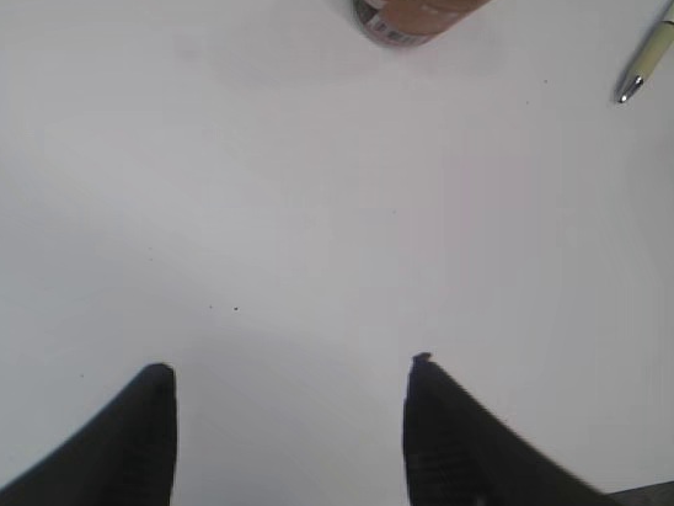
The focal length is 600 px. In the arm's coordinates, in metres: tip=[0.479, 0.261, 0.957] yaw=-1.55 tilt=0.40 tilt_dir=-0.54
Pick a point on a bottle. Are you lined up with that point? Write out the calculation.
Bottle: at (401, 8)
Spot straight below the gripper: (204, 300)
Offset right in the picture ≈ 0.082 m
Offset up in the picture ≈ 0.134 m
Picture right, in the arm's axes = (cos(yaw), sin(yaw)) = (cos(-1.55), sin(-1.55)) = (0.021, -1.000)
Picture up, in the arm's axes = (-sin(yaw), cos(yaw)) = (1.000, 0.021)
Move = offset right × picture right + offset up × picture up = 0.082 × (0.021, -1.000) + 0.134 × (1.000, 0.021) = (0.136, -0.079) m
Goal = tip + move = (0.479, 0.261) + (0.136, -0.079) = (0.615, 0.182) m
Distance to move = √(0.136² + (-0.079)²) = 0.157 m
Lined up (within 0.02 m)? 0.157 ≥ 0.02, so no
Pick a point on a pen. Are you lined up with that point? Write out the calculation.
Pen: at (662, 36)
Spot straight below the gripper: (204, 300)
Offset right in the picture ≈ 0.257 m
Offset up in the picture ≈ 0.148 m
Picture right, in the arm's axes = (cos(yaw), sin(yaw)) = (cos(-1.55), sin(-1.55)) = (0.021, -1.000)
Picture up, in the arm's axes = (-sin(yaw), cos(yaw)) = (1.000, 0.021)
Move = offset right × picture right + offset up × picture up = 0.257 × (0.021, -1.000) + 0.148 × (1.000, 0.021) = (0.153, -0.254) m
Goal = tip + move = (0.479, 0.261) + (0.153, -0.254) = (0.632, 0.007) m
Distance to move = √(0.153² + (-0.254)²) = 0.297 m
Lined up (within 0.02 m)? 0.297 ≥ 0.02, so no
